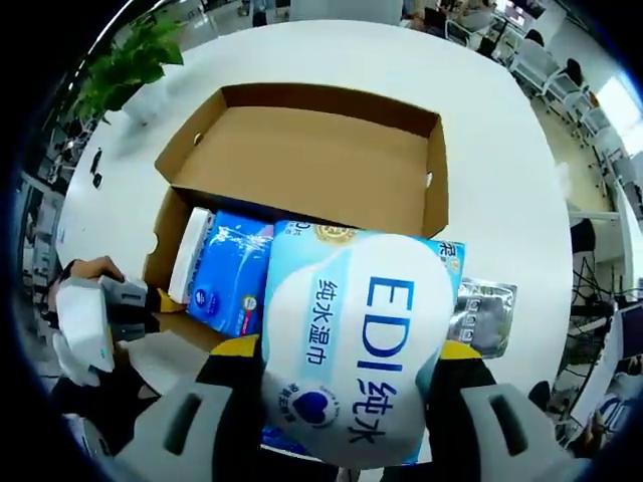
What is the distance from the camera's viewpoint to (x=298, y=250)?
8.2cm

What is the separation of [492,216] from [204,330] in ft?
1.43

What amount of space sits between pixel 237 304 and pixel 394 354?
0.18 metres

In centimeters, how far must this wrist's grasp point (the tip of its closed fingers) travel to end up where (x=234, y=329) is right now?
13.8

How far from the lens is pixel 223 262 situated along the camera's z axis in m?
0.21

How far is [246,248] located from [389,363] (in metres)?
0.18

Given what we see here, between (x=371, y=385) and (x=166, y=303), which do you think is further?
(x=166, y=303)

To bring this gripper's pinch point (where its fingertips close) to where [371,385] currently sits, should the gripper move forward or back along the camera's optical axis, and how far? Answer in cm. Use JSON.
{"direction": "back", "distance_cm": 5.9}

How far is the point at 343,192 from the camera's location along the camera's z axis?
0.627 ft

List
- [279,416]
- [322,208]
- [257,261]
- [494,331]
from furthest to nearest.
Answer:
[494,331], [257,261], [322,208], [279,416]

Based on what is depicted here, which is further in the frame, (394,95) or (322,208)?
(394,95)

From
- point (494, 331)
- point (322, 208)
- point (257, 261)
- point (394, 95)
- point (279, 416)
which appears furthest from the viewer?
point (394, 95)

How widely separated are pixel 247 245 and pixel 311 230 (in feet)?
0.49

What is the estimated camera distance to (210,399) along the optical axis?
1.95 inches

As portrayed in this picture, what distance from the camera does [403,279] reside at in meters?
0.07

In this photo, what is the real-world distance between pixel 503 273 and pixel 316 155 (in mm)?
317

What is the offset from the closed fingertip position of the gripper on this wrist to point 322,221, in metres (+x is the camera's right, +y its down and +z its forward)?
(-0.024, -0.077, 0.057)

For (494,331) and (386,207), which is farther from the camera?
(494,331)

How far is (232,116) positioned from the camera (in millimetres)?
227

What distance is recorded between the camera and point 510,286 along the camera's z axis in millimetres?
248

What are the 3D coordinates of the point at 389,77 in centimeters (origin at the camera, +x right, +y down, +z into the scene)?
(11.3, -36.0, 33.6)

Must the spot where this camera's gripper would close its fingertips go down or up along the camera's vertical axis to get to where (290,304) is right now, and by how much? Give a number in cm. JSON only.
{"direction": "up", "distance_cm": 3.3}

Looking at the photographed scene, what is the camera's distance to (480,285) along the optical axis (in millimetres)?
252

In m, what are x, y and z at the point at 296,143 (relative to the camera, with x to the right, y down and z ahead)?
(-0.043, -0.114, 0.211)

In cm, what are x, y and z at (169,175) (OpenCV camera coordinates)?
(-20.1, -8.6, 18.5)

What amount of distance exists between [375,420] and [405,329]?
4.3cm

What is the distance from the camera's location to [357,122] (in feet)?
0.74
